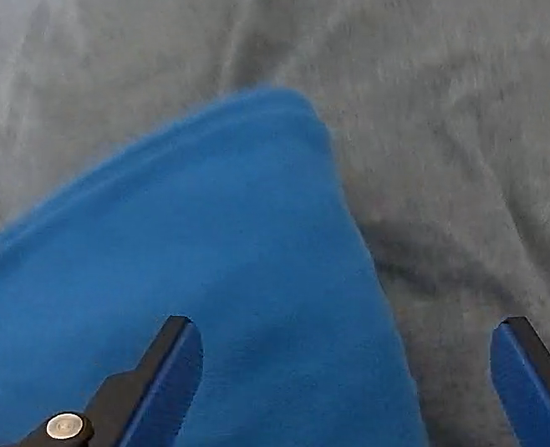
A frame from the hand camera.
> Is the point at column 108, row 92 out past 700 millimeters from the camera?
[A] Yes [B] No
B
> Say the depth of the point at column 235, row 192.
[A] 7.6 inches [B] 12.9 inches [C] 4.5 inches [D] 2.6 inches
A
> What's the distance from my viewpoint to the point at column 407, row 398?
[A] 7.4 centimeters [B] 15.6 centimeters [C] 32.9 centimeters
B
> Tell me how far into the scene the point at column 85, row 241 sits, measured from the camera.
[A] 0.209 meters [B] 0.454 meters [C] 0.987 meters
A
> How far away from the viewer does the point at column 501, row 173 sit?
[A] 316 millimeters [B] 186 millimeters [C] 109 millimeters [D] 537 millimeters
B
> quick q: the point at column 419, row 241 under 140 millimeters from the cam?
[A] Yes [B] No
B
